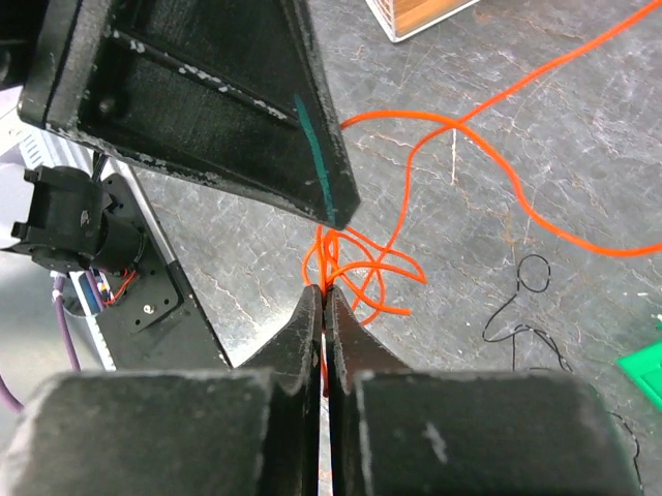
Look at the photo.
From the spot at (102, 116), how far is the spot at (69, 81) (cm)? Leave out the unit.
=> 1.1
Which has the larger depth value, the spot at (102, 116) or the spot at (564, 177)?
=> spot at (564, 177)
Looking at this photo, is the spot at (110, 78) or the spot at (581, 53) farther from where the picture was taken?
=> spot at (581, 53)
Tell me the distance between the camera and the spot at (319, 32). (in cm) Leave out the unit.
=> 49.2
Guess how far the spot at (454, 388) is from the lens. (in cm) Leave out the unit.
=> 3.3
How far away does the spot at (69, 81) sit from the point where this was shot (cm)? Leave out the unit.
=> 7.8
